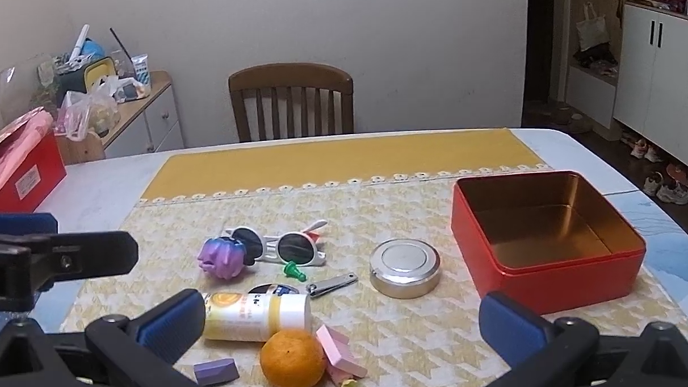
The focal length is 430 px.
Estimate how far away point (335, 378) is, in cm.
32.6
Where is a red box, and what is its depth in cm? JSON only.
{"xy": [546, 242], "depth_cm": 47.5}
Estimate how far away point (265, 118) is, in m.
1.443
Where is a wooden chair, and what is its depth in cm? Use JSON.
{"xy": [291, 102], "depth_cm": 137.3}
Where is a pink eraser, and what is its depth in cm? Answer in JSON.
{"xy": [339, 353], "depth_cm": 32.1}
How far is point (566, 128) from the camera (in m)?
2.607
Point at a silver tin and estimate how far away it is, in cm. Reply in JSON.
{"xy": [403, 266], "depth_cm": 43.0}
